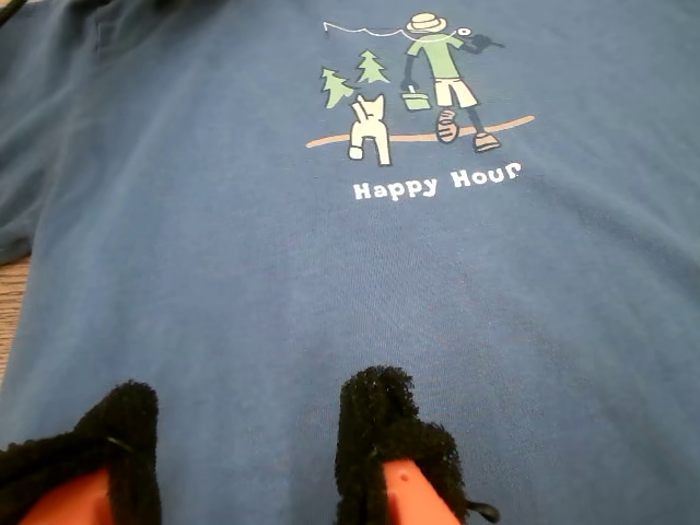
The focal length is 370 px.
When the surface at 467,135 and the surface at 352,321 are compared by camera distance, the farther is the surface at 467,135.
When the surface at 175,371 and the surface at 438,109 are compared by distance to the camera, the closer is the surface at 175,371.
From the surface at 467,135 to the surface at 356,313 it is 10.6 cm.
